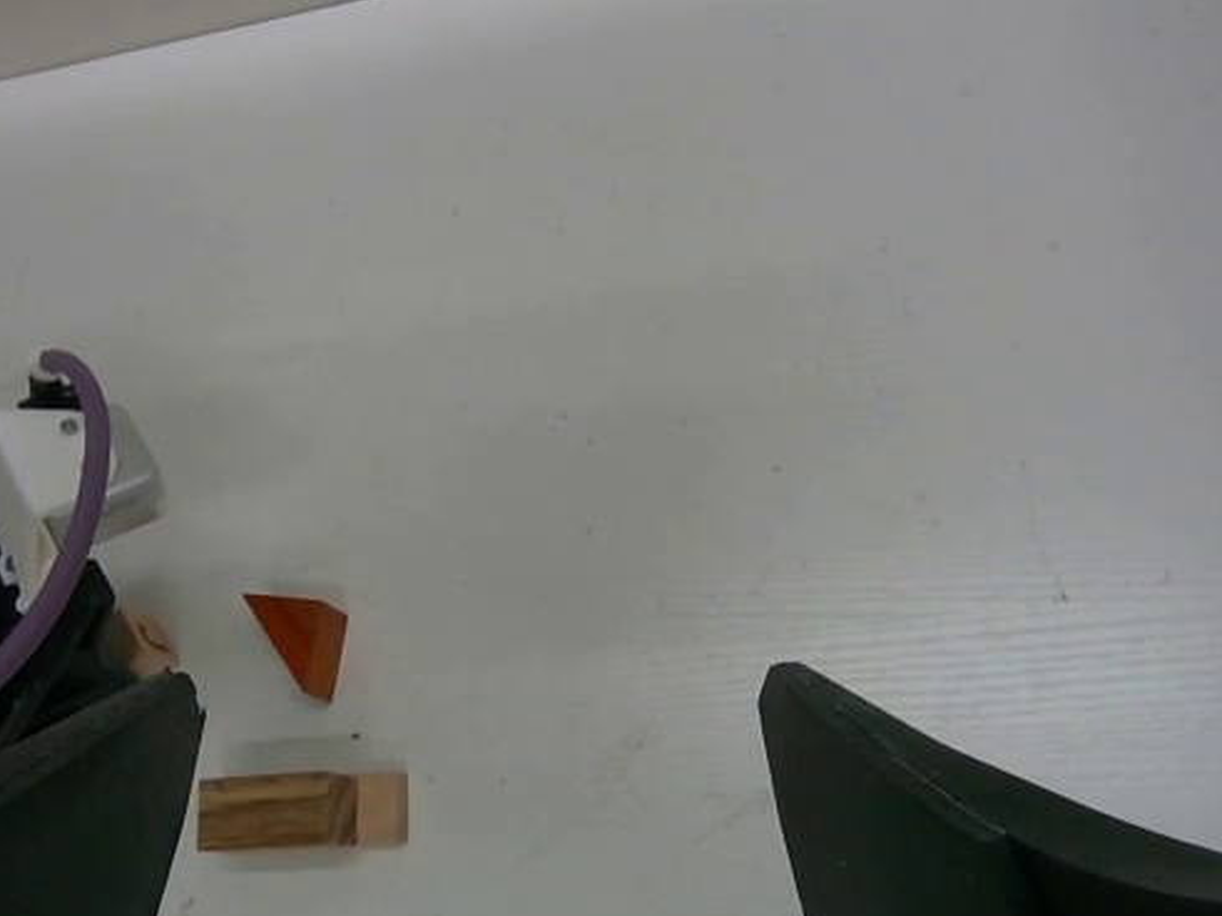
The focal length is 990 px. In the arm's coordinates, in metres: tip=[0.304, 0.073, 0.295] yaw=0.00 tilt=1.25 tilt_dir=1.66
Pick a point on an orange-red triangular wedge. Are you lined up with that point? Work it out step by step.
Orange-red triangular wedge: at (304, 630)
Going straight down, the gripper lands at: (685, 843)
Error right in the image: about -0.157 m
Error up in the image: about 0.094 m
Image right, in the arm's axes = (cos(yaw), sin(yaw)) = (cos(0.00), sin(0.00)) = (1.000, 0.000)
Image up, in the arm's axes = (-sin(yaw), cos(yaw)) = (0.000, 1.000)
Move = error right * image right + error up * image up = -0.157 * (1.000, 0.000) + 0.094 * (0.000, 1.000) = (-0.157, 0.094) m
Goal = tip + move = (0.304, 0.073) + (-0.157, 0.094) = (0.147, 0.167) m
Distance to move = sqrt((-0.157)^2 + 0.094^2) = 0.183 m
Lined up (within 0.02 m)? 0.183 >= 0.02, so no
